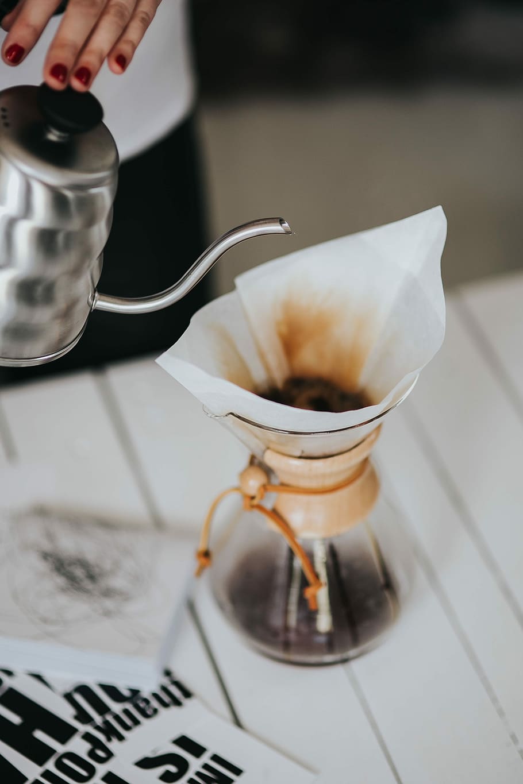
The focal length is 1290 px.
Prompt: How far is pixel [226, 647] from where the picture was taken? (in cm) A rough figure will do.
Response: ~90 centimetres

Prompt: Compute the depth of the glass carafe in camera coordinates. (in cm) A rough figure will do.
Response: ~85 centimetres

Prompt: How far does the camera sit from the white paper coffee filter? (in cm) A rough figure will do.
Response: ~87 centimetres

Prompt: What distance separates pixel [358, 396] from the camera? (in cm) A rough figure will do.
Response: ~87 centimetres

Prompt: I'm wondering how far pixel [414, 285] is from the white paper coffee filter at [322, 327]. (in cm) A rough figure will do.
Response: ~7 centimetres

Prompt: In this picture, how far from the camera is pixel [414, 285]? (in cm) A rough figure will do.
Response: ~83 centimetres

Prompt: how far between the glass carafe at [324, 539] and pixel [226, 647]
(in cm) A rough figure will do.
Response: ~12 centimetres

